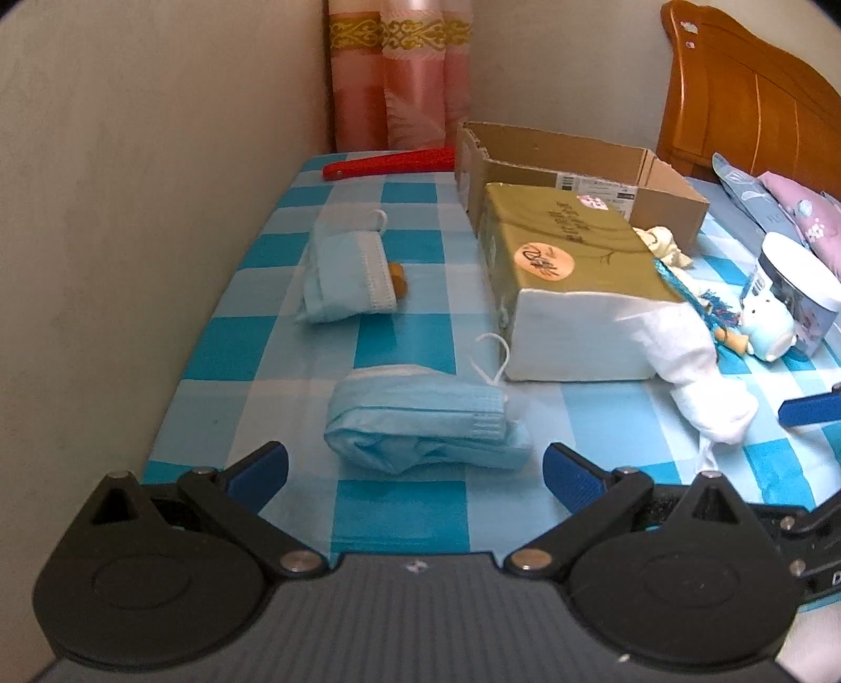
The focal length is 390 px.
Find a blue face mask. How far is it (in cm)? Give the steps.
Position in the image: (346, 269)
Edges: (305, 271), (386, 261)
Span in pixels = √((386 - 305)² + (271 - 261)²) = 82 px
Real span ≈ 4.9 cm
Depth = focal length × real span / span in pixels = 390 × 4.9 / 82 = 23.3 cm
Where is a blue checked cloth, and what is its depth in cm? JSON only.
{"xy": [261, 373], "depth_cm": 20.6}
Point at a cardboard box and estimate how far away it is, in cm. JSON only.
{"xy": [571, 271], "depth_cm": 17.0}
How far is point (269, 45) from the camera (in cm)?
27.6
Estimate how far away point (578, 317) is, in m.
0.17
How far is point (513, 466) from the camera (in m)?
0.16
